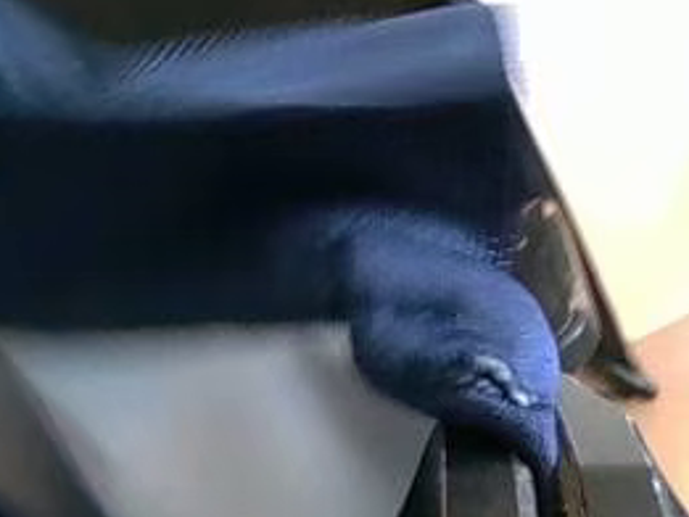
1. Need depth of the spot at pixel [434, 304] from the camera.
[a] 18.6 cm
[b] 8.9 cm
[b] 8.9 cm
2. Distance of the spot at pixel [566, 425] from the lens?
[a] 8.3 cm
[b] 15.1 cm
[a] 8.3 cm
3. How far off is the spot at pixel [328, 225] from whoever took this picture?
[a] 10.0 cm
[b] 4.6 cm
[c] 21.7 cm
[a] 10.0 cm
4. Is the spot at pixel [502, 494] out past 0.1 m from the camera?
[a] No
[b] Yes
[a] No
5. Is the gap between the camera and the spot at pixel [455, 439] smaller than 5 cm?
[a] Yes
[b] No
[b] No
